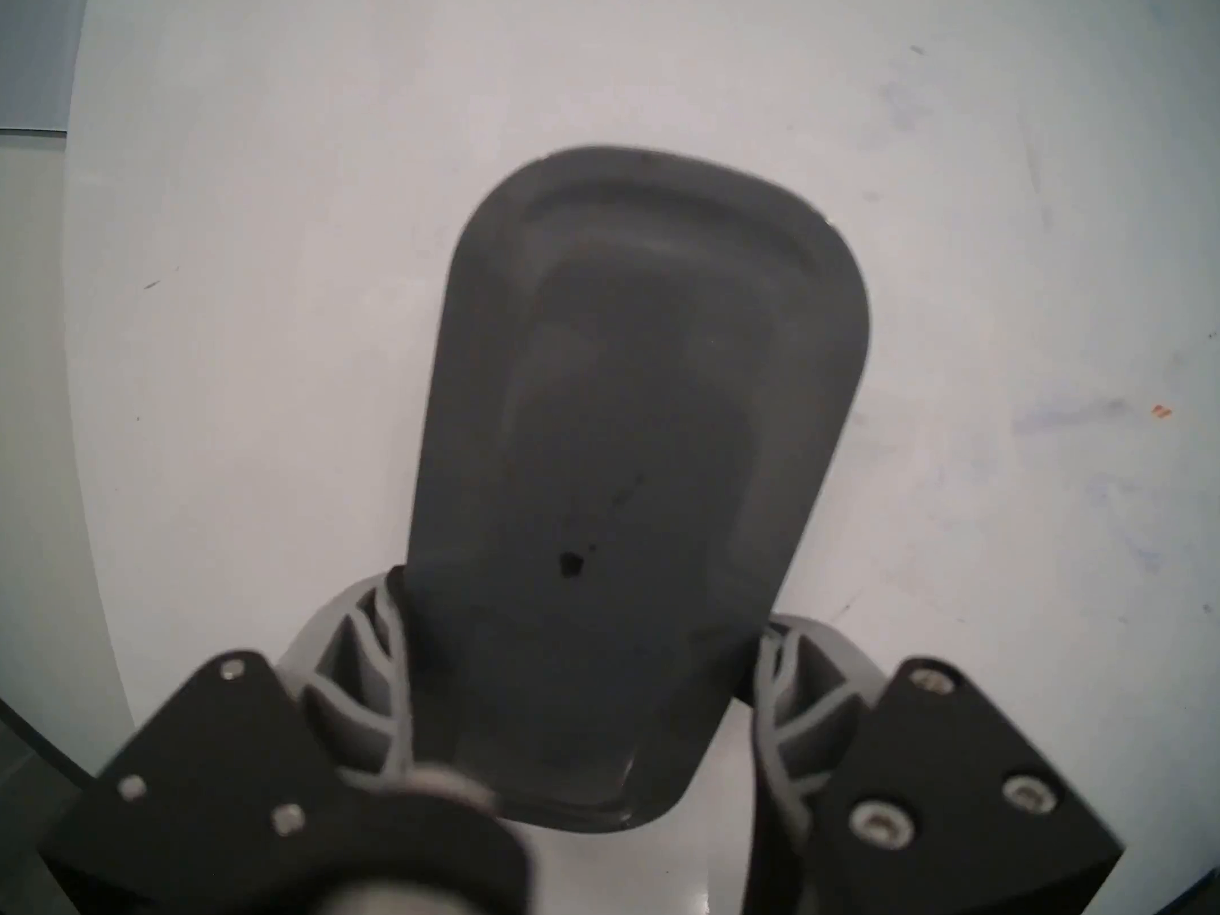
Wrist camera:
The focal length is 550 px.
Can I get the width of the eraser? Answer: 6.5 cm
